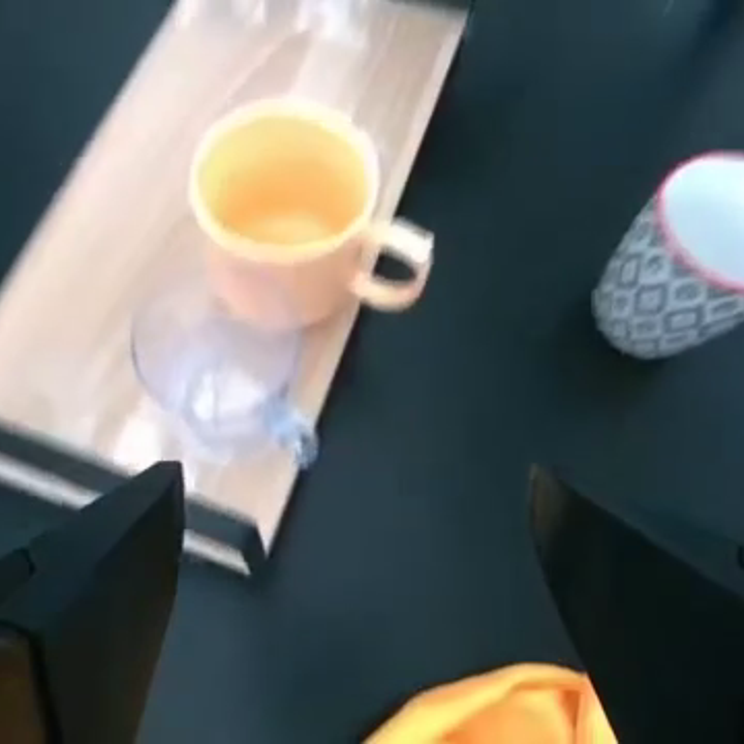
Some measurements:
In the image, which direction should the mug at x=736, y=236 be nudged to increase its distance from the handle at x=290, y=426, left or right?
right
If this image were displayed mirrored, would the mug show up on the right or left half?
left
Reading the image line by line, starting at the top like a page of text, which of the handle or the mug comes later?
the handle
